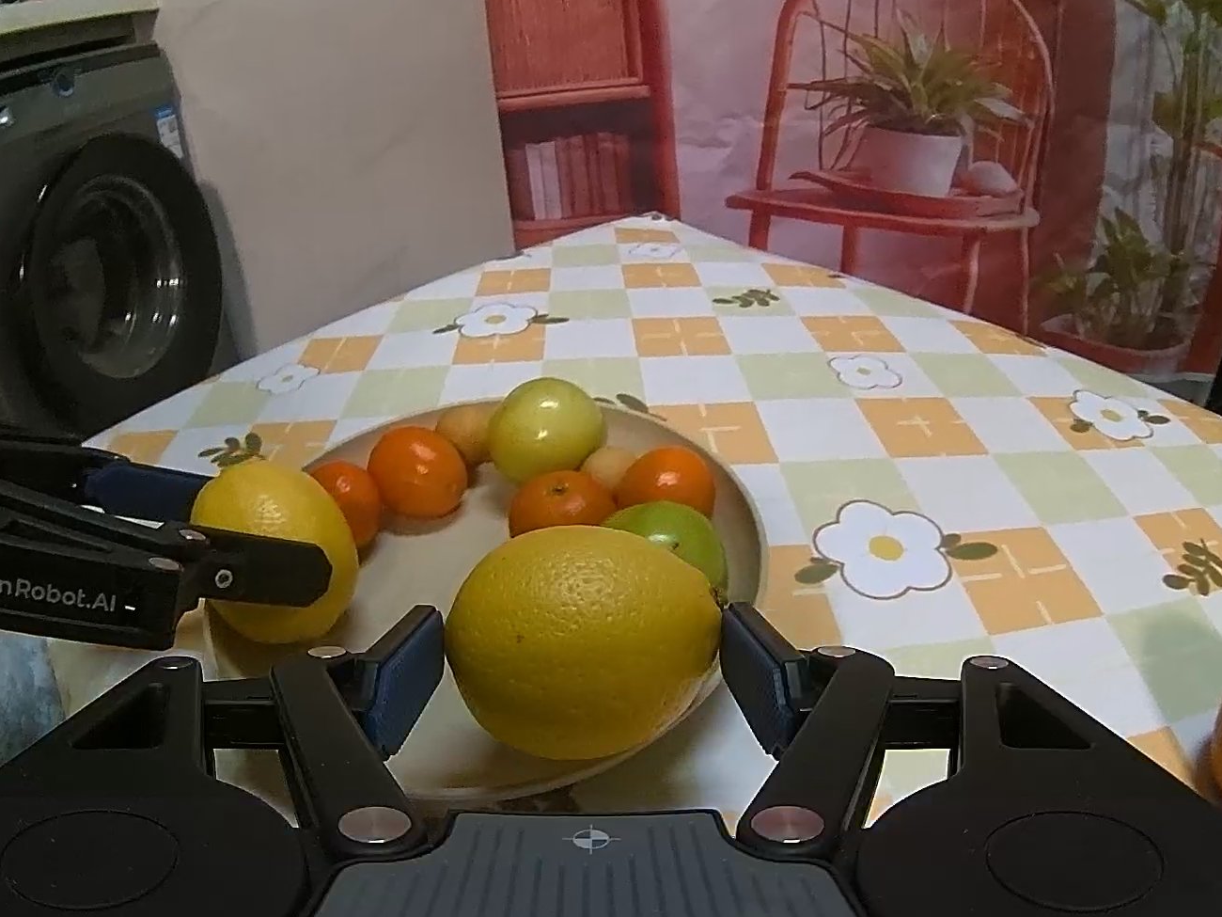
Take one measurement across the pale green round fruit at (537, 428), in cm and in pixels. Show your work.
Real size ~ 4.6 cm
Edge pixels: (489, 441), (602, 412)
Size in pixels = sqrt((602 - 489)**2 + (441 - 412)**2) = 117 px
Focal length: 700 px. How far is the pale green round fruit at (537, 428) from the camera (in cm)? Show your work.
Distance from the camera = focal length * real size / size in pixels = 700 * 4.6 / 117 = 27.5 cm
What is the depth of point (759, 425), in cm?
33.6
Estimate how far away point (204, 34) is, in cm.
96.1
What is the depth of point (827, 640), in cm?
22.3
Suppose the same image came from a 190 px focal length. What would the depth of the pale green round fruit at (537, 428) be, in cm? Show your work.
Distance from the camera = focal length * real size / size in pixels = 190 * 4.6 / 117 = 7.5 cm
